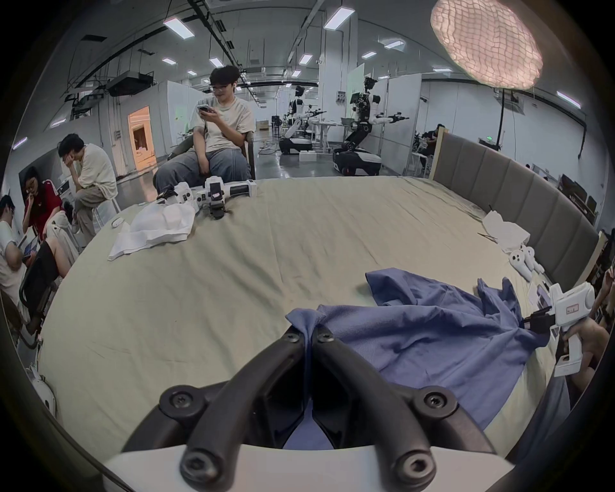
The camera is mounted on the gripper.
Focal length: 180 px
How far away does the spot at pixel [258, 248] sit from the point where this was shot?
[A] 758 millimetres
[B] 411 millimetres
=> [B]
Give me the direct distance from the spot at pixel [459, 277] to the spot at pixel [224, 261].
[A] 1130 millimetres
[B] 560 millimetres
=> [B]
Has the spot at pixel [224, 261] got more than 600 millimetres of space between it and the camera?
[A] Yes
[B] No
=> [B]
